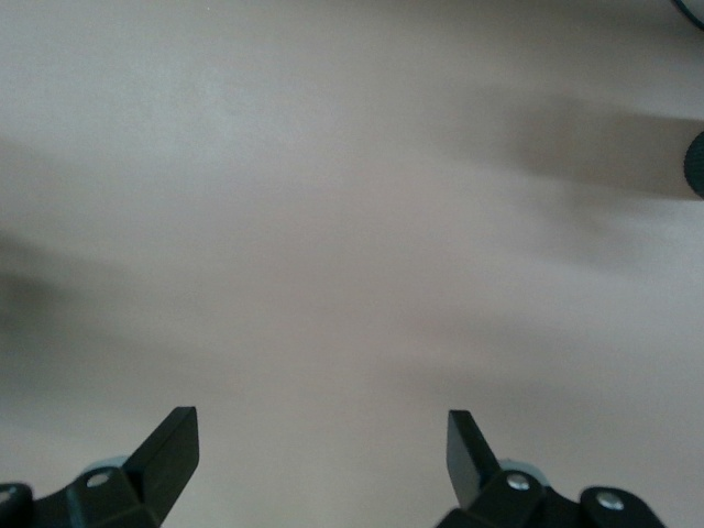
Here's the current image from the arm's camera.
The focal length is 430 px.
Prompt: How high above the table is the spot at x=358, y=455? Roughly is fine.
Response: Its height is 0.00 m.

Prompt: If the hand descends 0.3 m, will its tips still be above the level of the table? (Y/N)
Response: Y

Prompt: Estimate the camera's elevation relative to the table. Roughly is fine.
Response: It's 0.55 m up.

